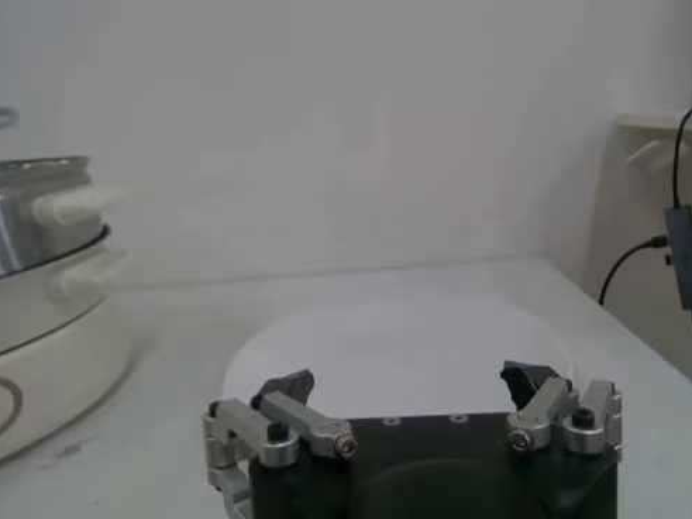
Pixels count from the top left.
What's the camera depth reading for the surface at x=167, y=484? Roughly is fine.
approx. 35 cm
Find the distance between the surface at x=44, y=44 and the camera. Roughly is fine.
approx. 66 cm
Taking the surface at x=216, y=398 as the reference, how far behind it is the surface at x=261, y=143 in depth? Roughly is fine.
approx. 25 cm
What is the depth value of the surface at x=181, y=62? Roughly is fine.
approx. 67 cm
I'm wondering how far the surface at x=216, y=398 is from the surface at x=687, y=48. Roughly is fine.
approx. 81 cm
What depth would a depth sensor at the camera report for the surface at x=687, y=48? Roughly is fine.
approx. 66 cm
What's the depth of the surface at x=364, y=79 in this frame? Roughly is fine.
approx. 68 cm
